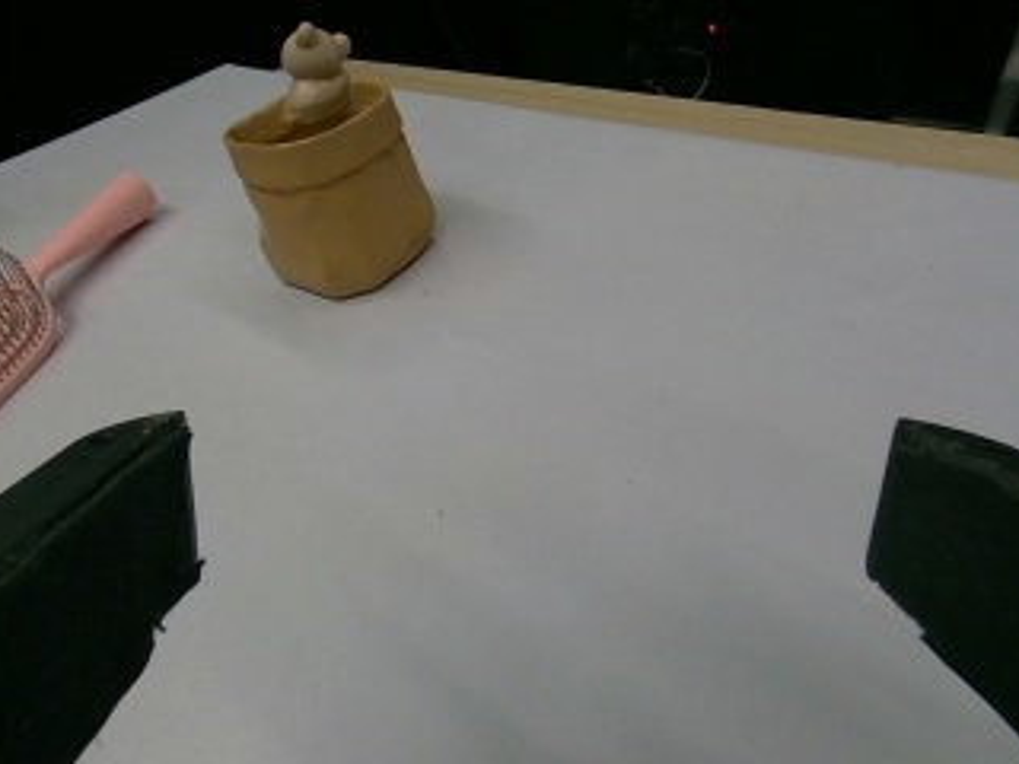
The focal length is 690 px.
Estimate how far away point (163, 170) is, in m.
0.494
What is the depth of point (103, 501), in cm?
7.0
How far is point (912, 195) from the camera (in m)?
0.314
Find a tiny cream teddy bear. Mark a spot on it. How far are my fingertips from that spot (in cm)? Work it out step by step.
Where the fingertips would meet: pixel (515, 422), depth ≈ 11.2 cm
Tiny cream teddy bear: pixel (313, 55), depth ≈ 30.6 cm
Ahead = object depth − fingertip depth = 30.6 − 11.2 = 19.4 cm
Right of the fingertips ≈ -7.4 cm
Down from the fingertips ≈ -15.1 cm
Straight-line distance = √(ahead² + right² + down²) = √(19.4² + (-7.4)² + (-15.1)²) = 25.7 cm
